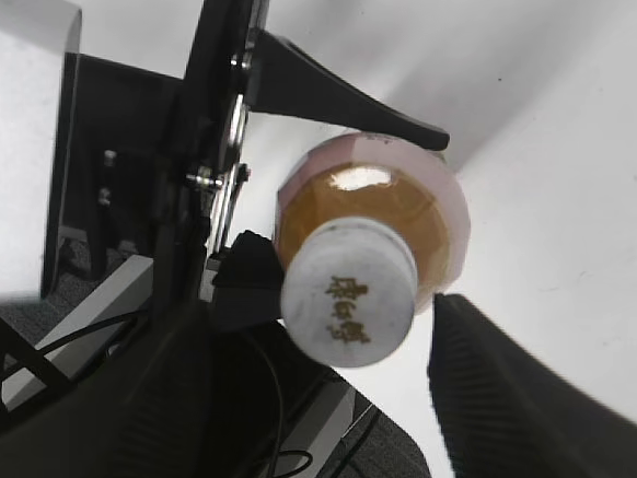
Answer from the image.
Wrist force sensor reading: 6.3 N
From this vantage point, how far off is the cap @ (350, 293)? Answer in m. Digits only.
0.106
What's the camera's distance to the spot at (105, 237)? Answer in m. Digits only.
0.171
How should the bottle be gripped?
Firmly, without crushing it.
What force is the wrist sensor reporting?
6.3 N
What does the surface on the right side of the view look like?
It is a plain, smooth white surface.
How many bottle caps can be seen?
There is one bottle cap.
